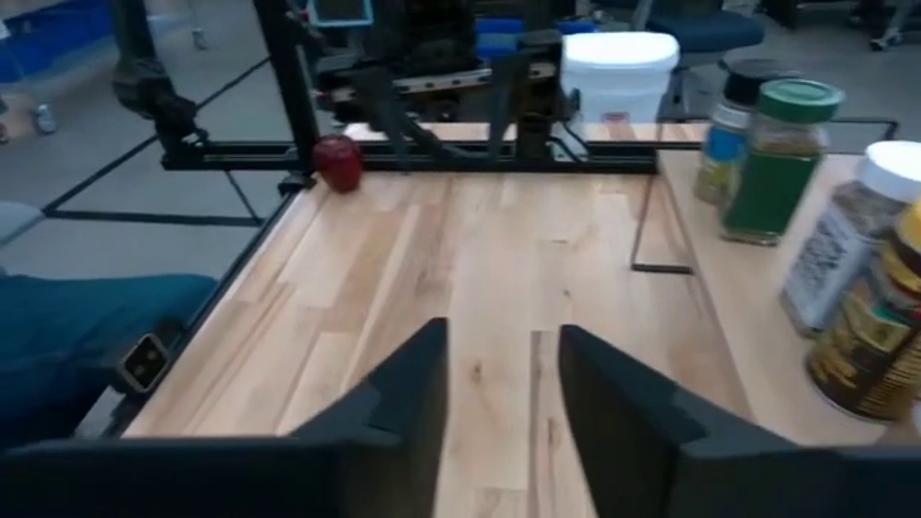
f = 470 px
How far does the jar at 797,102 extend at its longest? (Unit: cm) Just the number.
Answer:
11.1
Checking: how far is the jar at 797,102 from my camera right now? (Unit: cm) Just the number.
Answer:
28.1
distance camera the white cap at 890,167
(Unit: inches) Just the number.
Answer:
8.6
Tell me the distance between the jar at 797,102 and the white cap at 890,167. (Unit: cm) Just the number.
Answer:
8.2
